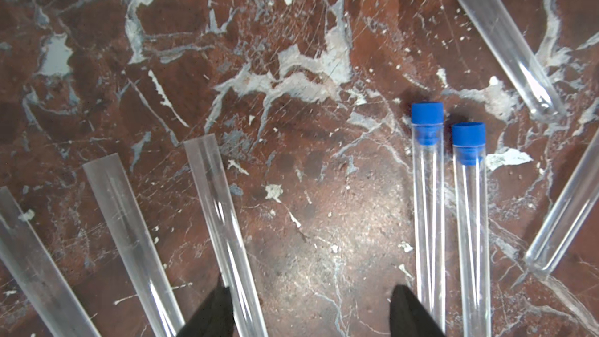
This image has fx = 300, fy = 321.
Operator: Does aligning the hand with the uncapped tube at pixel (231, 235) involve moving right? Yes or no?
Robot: No.
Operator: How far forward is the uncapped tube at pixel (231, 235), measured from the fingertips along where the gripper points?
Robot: 6.0 cm.
